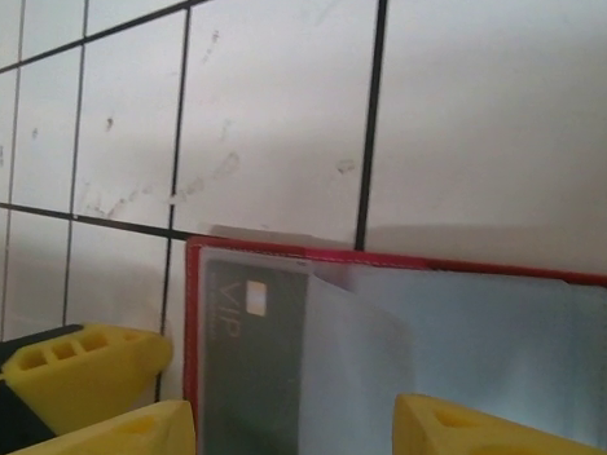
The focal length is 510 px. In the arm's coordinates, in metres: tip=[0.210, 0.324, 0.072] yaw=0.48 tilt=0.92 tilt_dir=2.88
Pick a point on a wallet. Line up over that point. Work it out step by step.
Wallet: at (308, 340)
Where the gripper would land: (443, 382)
Error right in the image ~ -0.043 m
Error up in the image ~ 0.009 m
Image right, in the arm's axes = (cos(yaw), sin(yaw)) = (cos(0.48), sin(0.48)) = (0.887, 0.462)
Image up, in the arm's axes = (-sin(yaw), cos(yaw)) = (-0.462, 0.887)
Move = error right * image right + error up * image up = -0.043 * (0.887, 0.462) + 0.009 * (-0.462, 0.887) = (-0.042, -0.012) m
Target = tip + move = (0.210, 0.324) + (-0.042, -0.012) = (0.168, 0.312) m
Distance to move = sqrt((-0.042)**2 + (-0.012)**2) = 0.044 m
Already lined up (within 0.02 m)? 0.044 >= 0.02, so no
